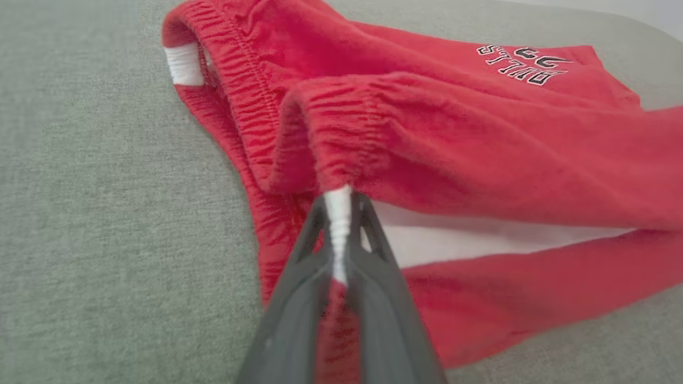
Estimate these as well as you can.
Pixel (91, 181) lies at roughly 14.1 cm from the camera.
The distance from the camera to pixel (247, 245) is 13.9 cm.
The camera depth at pixel (636, 339) is 15.2 cm.
Looking at pixel (175, 135) and pixel (162, 336), the camera sits closer to pixel (162, 336).
Between pixel (566, 75) and pixel (19, 158), the one closer to the camera is pixel (19, 158).
Going straight from pixel (91, 181) to pixel (636, 339) covers 22.9 cm.
From pixel (247, 245) to pixel (175, 135) it is 6.5 cm.
